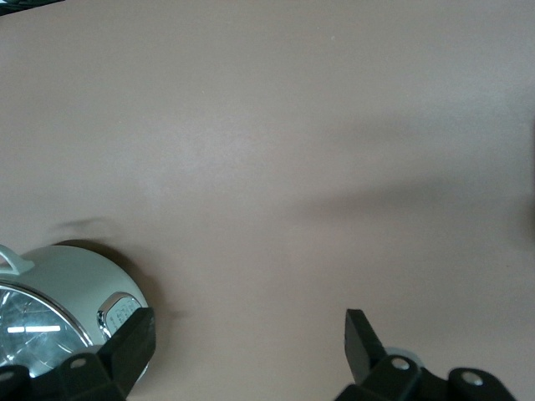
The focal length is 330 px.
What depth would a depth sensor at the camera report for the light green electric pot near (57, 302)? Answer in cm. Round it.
Around 35 cm.
